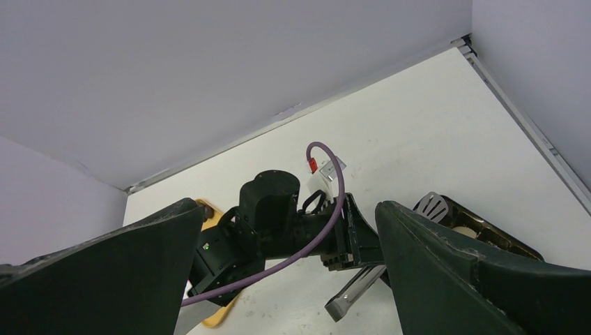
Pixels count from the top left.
the point at (454, 277) or the point at (290, 244) nearer camera - The point at (454, 277)
the point at (288, 65) or the point at (576, 146) nearer camera - The point at (576, 146)
the point at (541, 269) or the point at (298, 112) nearer camera - The point at (541, 269)
